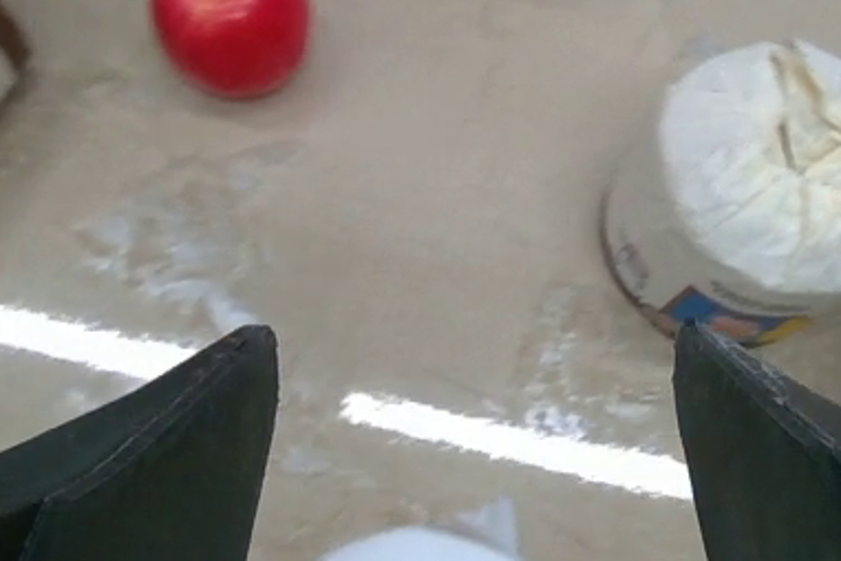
<question>Which of right or left would make the claim 'the red apple at (230, 5) isn't on the gripper's ___' a lie, judging by the camera view?
1. left 2. right</question>
<answer>1.</answer>
<question>If the robot grabbed the red apple at (230, 5) when it meant to grab the cream-wrapped roll at (775, 193), did it err to the right or left?
1. left 2. right</question>
<answer>1.</answer>
<question>If this image loads line by line from the top down, which of the cream-wrapped roll at (775, 193) or the red apple at (230, 5) appears on screen first?
1. the red apple 2. the cream-wrapped roll</question>
<answer>1.</answer>
